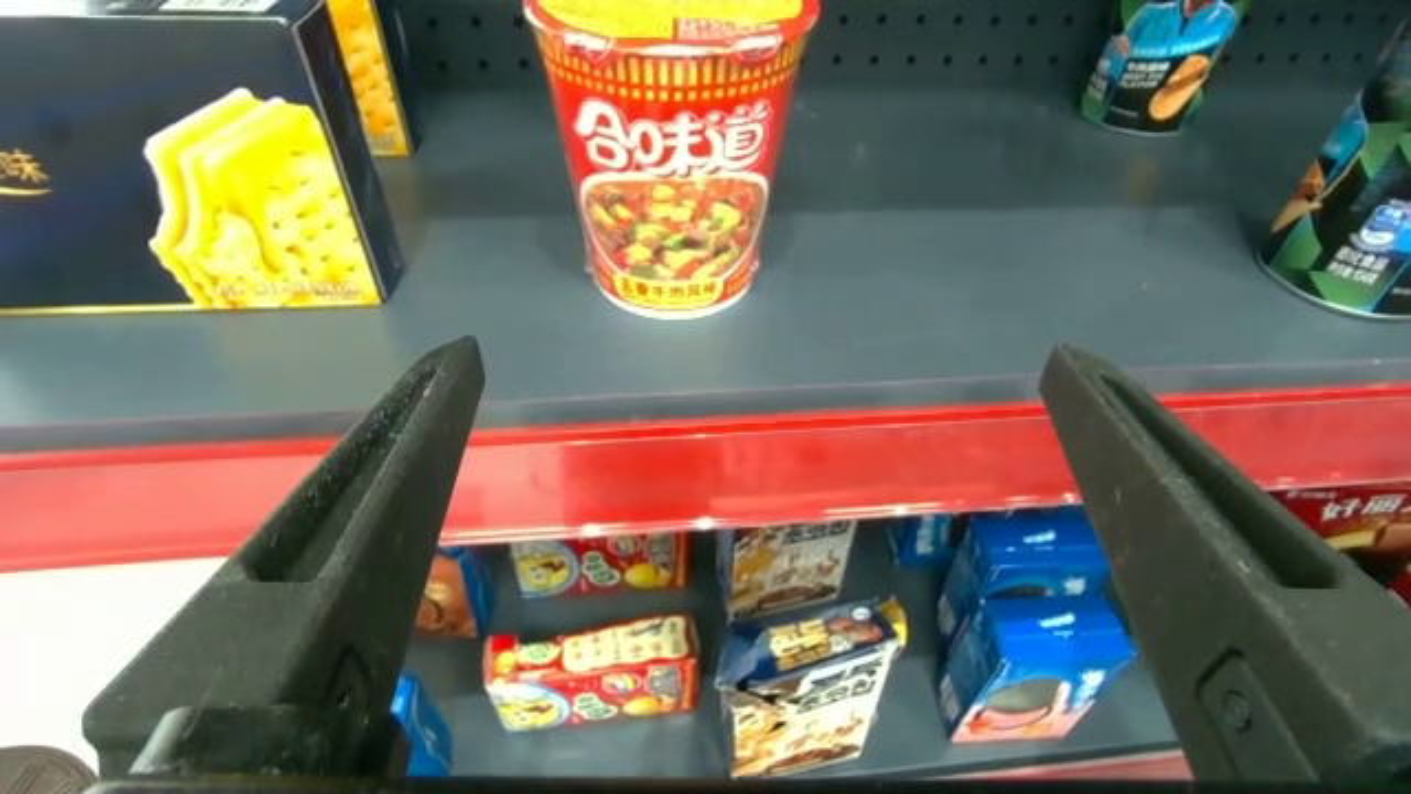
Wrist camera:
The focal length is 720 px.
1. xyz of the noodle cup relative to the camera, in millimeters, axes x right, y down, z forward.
(-10, -94, 202)
